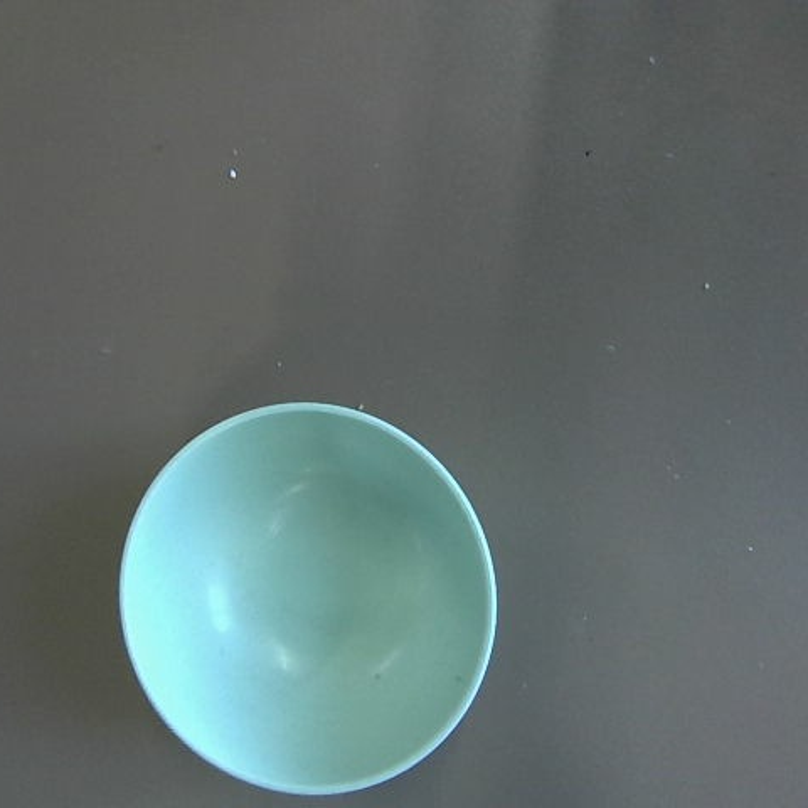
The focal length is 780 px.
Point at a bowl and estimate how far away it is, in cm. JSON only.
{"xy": [310, 581], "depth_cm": 32.5}
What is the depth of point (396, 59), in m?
0.328
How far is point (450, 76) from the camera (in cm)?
32.4
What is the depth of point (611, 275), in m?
0.309
